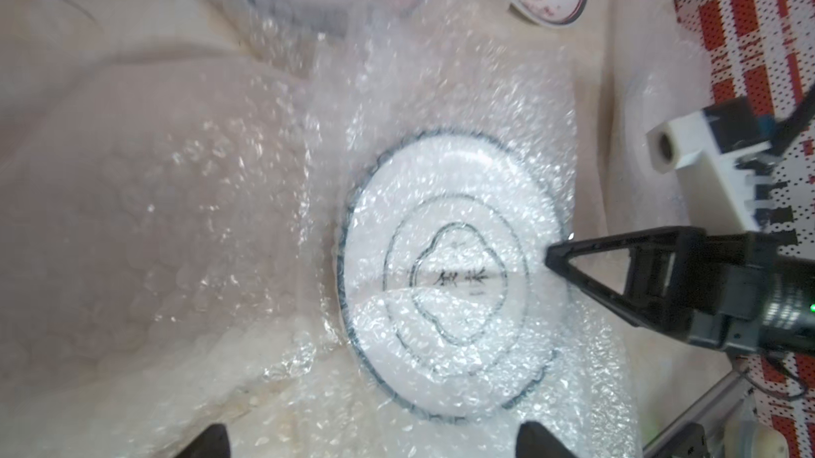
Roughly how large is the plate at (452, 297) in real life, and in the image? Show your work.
Actual size: about 18.9 cm
Edges: (443, 132), (460, 418)
Size in the image = sqrt((460 - 443)^2 + (418 - 132)^2) = 287 px
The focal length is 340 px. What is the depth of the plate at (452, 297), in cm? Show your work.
Depth = focal length * actual size / size in the image = 340 * 18.9 / 287 = 22.4 cm
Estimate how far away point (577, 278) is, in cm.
24.6
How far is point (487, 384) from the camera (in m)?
0.246
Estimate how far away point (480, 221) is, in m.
0.248
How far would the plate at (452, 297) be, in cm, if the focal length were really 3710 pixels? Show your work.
Depth = focal length * actual size / size in the image = 3710 * 18.9 / 287 = 244.3 cm
